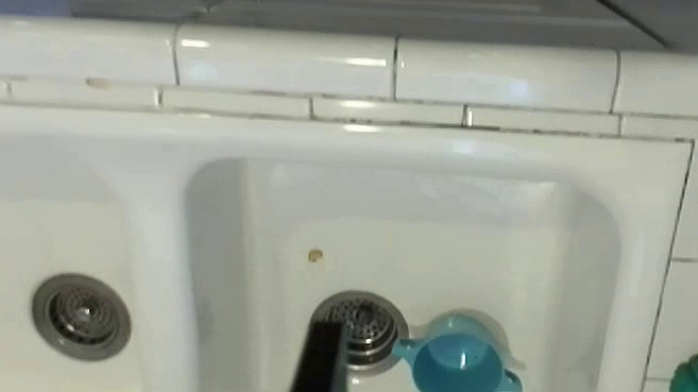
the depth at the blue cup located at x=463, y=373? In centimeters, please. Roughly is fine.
It's about 83cm away.
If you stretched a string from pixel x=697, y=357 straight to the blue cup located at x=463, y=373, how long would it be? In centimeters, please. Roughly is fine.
Around 28cm, point to point.
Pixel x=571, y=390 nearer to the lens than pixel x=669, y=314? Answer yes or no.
no
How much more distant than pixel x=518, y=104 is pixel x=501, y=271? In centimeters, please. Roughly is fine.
About 25cm further away.
